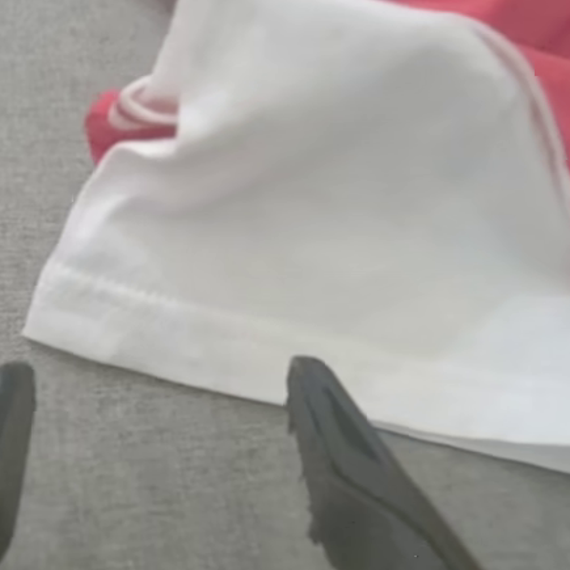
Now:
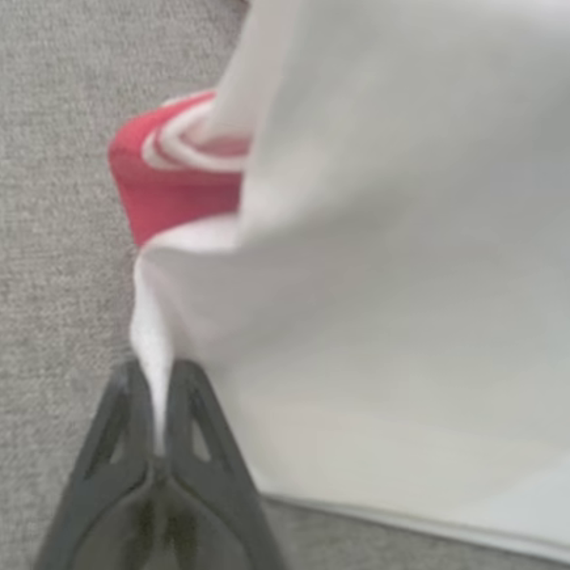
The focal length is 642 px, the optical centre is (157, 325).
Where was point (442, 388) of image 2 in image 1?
[323, 309]
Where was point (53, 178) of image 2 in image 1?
[42, 155]
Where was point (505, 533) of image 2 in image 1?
[364, 411]
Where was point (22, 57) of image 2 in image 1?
[22, 66]
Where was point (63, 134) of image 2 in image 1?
[51, 124]
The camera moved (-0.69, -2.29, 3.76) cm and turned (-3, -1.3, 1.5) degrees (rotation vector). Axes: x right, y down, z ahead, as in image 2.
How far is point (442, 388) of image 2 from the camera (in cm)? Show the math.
Same point in image 1: (323, 309)
Lens distortion: small
With the camera's turn undone = (323, 309) rotated by (3, 1.3, -1.5) degrees = (338, 271)
Parallax in y = 271 - 388 = -117 px
Pixels from centre = 271 - 325 = -54 px
Depth = (focal length · move down - pixels from centre · move ahead) / parallax = (642 · (-2.29) - (-54) · 3.76) / (-117) = (-1470.18 - (-203.04)) / (-117) = -1267.14 / (-117) = 10.8 cm
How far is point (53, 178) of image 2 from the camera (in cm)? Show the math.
Same point in image 1: (42, 155)
Lens distortion: small
With the camera's turn undone = (42, 155) rotated by (3, 1.3, -1.5) degrees = (50, 122)
Parallax in y = 122 - 178 = -56 px
Pixels from centre = 122 - 325 = -203 px
Depth = (focal length · move down - pixels from centre · move ahead) / parallax = (642 · (-2.29) - (-203) · 3.76) / (-56) = (-1470.18 - (-763.28)) / (-56) = -706.9 / (-56) = 12.6 cm
